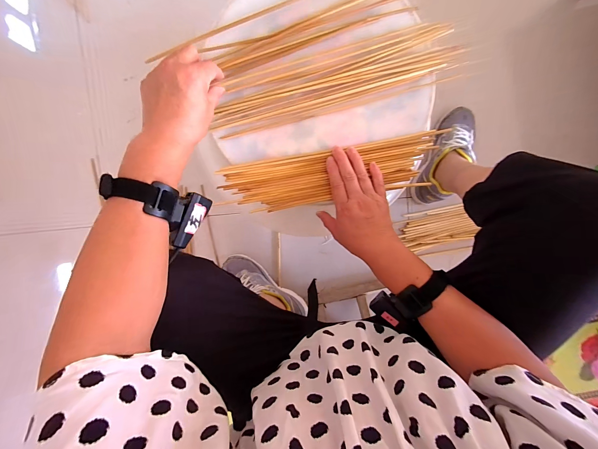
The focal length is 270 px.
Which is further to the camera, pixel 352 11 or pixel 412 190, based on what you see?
pixel 412 190

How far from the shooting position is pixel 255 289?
0.62m

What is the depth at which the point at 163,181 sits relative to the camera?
28.4 centimetres

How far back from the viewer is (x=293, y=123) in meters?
0.39

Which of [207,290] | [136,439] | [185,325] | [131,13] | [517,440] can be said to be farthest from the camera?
[131,13]

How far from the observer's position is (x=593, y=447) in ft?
0.64

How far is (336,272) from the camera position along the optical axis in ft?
2.41

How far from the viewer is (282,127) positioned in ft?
1.29

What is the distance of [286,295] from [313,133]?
0.40 m

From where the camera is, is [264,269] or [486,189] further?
[264,269]

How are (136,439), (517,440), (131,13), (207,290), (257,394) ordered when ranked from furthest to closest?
(131,13), (207,290), (257,394), (517,440), (136,439)

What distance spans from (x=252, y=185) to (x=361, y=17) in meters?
0.28

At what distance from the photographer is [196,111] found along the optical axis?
0.983 ft

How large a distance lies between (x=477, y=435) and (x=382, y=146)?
332 millimetres

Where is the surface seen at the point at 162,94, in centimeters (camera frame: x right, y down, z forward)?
(-14.5, -13.8, 28.4)

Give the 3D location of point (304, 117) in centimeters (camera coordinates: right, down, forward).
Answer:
(0.8, -15.8, 39.4)

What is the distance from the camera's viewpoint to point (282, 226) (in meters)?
0.73

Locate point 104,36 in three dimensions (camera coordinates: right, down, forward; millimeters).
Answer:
(-500, -484, 687)

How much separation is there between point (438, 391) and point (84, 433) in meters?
0.29

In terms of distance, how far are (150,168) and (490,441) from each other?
0.38m

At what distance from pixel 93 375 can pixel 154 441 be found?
71 millimetres

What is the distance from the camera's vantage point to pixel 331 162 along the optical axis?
38.5cm

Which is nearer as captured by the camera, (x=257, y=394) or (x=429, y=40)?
(x=257, y=394)
